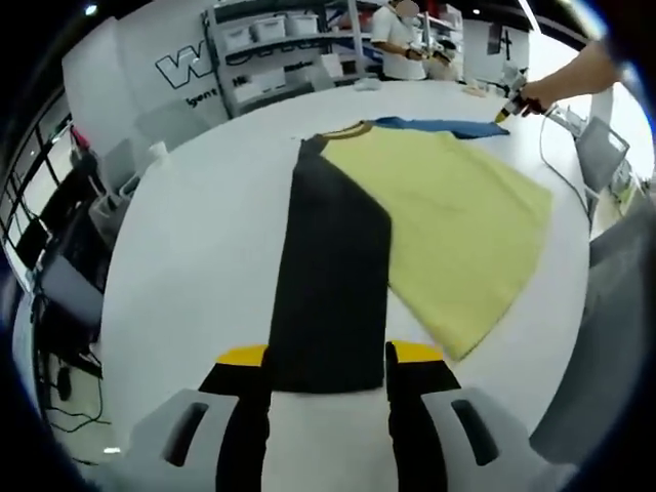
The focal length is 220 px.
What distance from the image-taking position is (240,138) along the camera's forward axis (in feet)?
1.73

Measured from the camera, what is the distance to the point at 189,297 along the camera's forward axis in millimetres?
198

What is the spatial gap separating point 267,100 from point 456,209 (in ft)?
7.45

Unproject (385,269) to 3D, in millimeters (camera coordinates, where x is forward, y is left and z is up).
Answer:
(192, -49, -21)

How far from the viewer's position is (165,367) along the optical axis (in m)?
0.14

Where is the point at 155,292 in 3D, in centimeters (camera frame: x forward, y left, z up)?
(20.7, 22.8, -6.0)

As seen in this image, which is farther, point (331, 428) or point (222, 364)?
point (331, 428)

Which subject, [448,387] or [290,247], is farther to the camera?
[290,247]

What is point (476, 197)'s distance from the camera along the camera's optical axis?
0.802 ft

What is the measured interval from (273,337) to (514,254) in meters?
0.26

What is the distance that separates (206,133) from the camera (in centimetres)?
70.9

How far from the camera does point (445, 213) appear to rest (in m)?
0.23

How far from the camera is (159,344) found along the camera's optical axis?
6.32 inches

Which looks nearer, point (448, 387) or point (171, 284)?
point (448, 387)

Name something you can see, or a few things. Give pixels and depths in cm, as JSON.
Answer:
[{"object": "flat-lying garment", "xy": [330, 277], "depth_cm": 19.4}]

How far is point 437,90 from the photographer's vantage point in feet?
2.78

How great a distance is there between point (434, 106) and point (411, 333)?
0.76 metres

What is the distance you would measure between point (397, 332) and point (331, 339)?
5.1 cm
